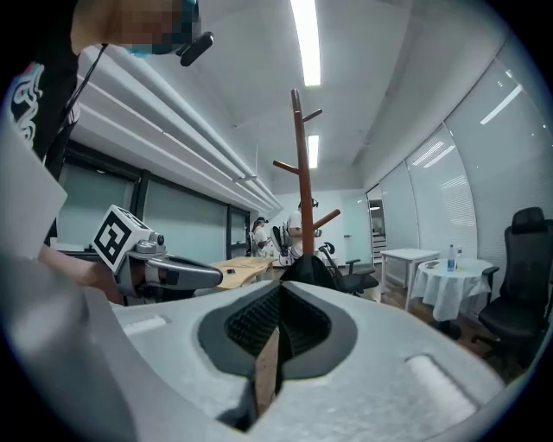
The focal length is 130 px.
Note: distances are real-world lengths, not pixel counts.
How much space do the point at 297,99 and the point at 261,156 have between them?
3415mm

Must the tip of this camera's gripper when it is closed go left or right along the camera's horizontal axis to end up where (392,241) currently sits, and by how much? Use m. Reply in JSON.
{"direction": "right", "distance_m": 2.678}

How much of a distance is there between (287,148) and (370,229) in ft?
11.714

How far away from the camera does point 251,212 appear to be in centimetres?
371.5

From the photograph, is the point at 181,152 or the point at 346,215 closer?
the point at 181,152

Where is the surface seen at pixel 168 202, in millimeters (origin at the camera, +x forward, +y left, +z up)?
(1403, 1460, 213)

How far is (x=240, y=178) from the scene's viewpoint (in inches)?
78.53

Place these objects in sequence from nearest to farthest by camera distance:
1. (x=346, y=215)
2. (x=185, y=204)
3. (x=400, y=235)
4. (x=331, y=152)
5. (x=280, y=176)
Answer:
(x=185, y=204)
(x=400, y=235)
(x=331, y=152)
(x=346, y=215)
(x=280, y=176)

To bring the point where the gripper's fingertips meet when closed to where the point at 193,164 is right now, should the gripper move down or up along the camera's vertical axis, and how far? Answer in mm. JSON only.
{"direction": "up", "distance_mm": 754}

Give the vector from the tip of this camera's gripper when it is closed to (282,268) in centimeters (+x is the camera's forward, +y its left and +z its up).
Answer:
(394.7, -9.5, -154.5)

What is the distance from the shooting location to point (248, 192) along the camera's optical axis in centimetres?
286.9

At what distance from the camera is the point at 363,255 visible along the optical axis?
3.709m

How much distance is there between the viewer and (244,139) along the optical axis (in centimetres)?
271.5

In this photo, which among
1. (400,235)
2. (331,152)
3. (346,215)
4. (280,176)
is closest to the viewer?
(400,235)

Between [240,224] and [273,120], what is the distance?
2561 mm

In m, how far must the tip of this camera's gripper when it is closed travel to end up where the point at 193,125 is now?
1.310

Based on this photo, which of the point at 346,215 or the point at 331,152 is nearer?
the point at 331,152

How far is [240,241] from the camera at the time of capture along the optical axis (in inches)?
130.32

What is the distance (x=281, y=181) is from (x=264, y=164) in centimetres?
96.4

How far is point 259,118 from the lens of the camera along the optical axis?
2.202 m

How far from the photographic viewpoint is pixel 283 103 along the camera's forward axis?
1882 mm

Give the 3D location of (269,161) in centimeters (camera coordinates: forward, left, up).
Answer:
(377.7, 31.1, 176.1)

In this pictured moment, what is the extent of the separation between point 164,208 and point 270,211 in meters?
3.435

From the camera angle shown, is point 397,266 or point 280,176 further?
point 280,176

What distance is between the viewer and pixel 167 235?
4.533 feet

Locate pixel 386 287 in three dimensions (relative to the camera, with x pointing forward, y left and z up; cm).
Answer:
(200.9, -215.8, -138.0)

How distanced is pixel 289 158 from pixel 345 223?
8.879 feet
